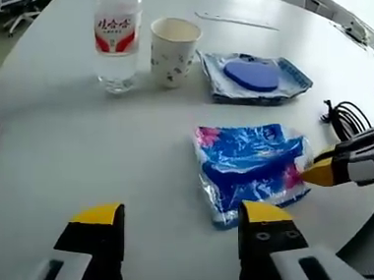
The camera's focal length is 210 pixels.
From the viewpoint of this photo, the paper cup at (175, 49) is 22 cm away.
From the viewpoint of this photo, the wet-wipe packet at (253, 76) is 33 cm away.
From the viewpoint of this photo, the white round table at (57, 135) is 20 cm away.
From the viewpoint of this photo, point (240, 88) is 31 cm away.
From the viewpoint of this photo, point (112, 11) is 17 cm away.
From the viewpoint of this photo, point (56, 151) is 19 cm away.
